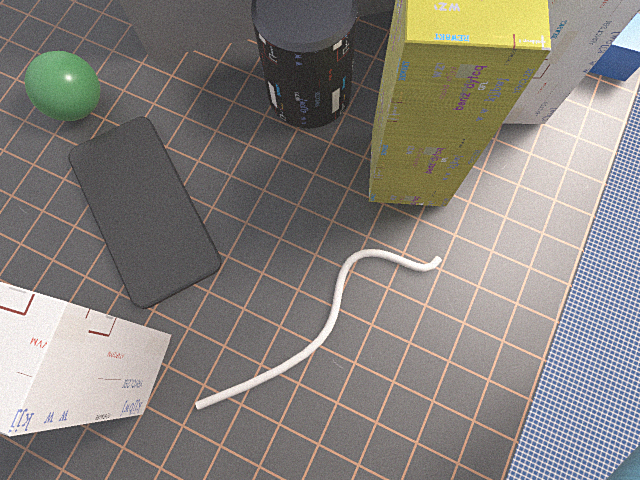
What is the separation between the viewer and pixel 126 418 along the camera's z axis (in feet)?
1.20

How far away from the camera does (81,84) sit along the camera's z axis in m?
0.40

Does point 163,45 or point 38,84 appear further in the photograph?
point 163,45

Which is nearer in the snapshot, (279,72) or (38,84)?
(279,72)

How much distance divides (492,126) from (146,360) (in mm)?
274

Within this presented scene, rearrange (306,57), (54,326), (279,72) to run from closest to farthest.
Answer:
(54,326) → (306,57) → (279,72)

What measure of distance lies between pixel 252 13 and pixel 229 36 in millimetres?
121

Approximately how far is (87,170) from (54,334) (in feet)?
0.75

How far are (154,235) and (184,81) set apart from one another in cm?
15.0

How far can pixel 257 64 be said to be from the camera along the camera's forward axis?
451 millimetres

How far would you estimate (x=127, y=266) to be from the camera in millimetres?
390

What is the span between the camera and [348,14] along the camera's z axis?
13.10 inches

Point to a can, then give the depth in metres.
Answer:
[306,57], 0.334 metres

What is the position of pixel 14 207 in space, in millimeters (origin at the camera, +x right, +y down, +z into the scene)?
(-259, -28, 414)

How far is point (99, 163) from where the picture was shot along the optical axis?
41.6 cm

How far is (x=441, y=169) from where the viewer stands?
341mm

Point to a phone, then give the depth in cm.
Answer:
(144, 212), 40.3 cm

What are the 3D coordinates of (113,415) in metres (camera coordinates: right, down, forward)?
(-0.132, 0.112, 0.314)

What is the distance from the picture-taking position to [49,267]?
399mm
